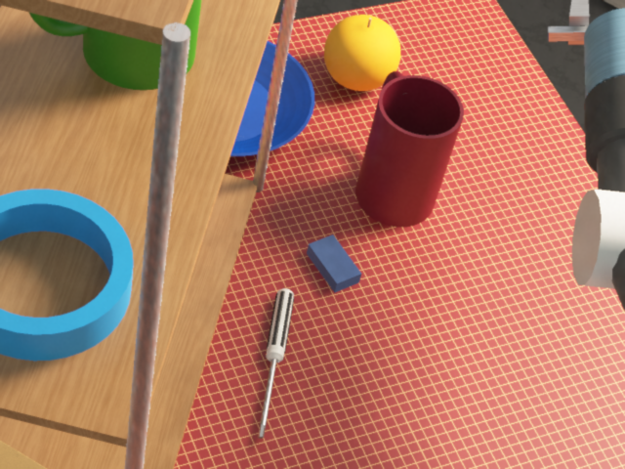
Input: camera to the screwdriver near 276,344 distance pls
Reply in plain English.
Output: The screwdriver near 276,344 has a depth from the camera of 1.121m.
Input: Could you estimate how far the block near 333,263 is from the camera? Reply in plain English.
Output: From where the picture was taken, the block near 333,263 is about 1.181m away.
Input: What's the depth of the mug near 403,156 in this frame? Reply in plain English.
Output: The mug near 403,156 lies at roughly 1.165m from the camera.
